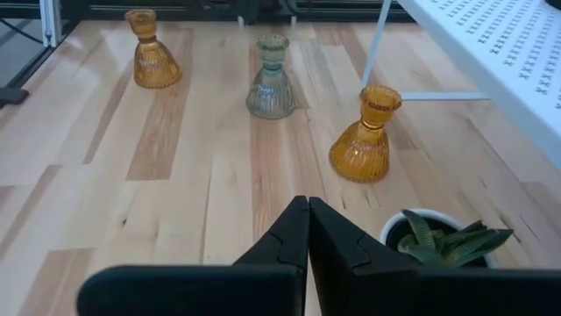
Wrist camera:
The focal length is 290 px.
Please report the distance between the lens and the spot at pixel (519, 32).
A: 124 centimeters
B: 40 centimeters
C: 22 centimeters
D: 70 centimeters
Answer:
C
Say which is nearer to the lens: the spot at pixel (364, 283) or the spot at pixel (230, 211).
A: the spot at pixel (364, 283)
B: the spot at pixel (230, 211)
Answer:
A
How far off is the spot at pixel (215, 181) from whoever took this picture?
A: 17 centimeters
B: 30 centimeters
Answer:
B
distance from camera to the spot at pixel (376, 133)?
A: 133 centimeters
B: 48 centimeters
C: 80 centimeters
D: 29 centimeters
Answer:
D
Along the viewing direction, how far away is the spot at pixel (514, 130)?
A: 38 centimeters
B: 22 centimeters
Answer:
A
